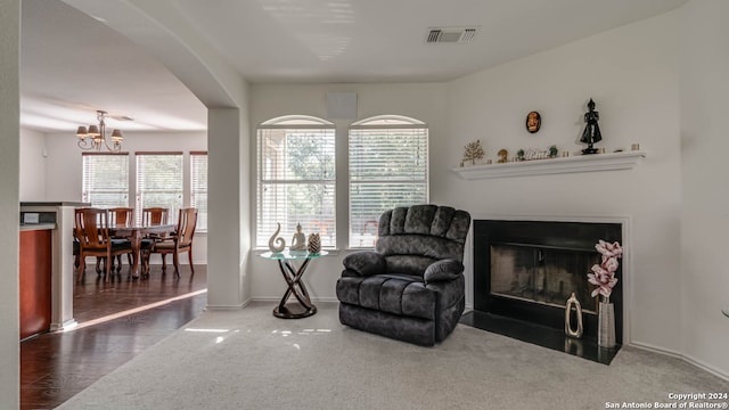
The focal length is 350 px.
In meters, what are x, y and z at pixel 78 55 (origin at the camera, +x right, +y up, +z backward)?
(-2.77, 1.45, -3.35)

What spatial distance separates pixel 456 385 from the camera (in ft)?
7.29

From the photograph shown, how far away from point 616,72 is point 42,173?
934 cm

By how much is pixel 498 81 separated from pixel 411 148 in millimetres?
1173

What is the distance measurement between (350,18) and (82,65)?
9.59ft

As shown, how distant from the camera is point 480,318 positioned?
3508mm

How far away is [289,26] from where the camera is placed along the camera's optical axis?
2.86 metres

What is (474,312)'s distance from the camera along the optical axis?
3.69m

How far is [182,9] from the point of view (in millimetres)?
2574

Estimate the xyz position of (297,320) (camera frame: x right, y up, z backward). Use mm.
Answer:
(-675, -1172, -3502)

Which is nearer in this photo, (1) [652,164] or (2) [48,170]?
(1) [652,164]

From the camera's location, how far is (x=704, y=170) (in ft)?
8.09

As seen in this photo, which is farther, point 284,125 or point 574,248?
point 284,125

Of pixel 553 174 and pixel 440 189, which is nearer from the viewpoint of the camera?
pixel 553 174

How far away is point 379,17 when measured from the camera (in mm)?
2717

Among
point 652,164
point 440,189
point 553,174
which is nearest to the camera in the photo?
point 652,164

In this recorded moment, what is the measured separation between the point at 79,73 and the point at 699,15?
570 cm

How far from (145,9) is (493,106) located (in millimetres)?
3188

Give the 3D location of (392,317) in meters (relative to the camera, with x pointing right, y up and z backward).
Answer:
(0.24, -0.95, -2.94)

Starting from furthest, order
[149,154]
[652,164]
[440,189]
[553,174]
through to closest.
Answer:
[149,154], [440,189], [553,174], [652,164]

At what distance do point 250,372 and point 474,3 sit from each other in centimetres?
310

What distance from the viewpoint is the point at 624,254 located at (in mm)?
2891

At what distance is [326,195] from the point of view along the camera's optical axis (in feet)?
13.9
